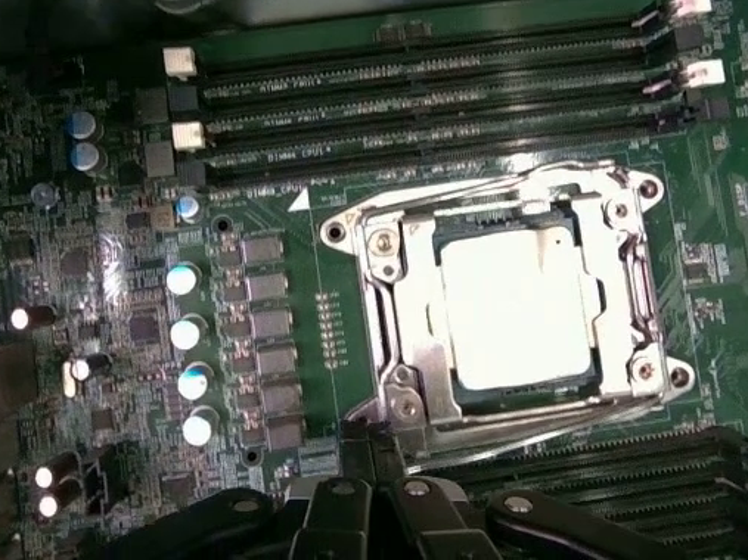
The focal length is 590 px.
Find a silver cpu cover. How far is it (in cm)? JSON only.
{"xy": [517, 332], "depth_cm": 16.2}
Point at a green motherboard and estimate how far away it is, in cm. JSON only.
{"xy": [133, 232], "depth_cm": 16.8}
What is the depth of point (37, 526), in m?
0.161
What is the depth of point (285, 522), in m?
0.105
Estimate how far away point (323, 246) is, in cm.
17.0
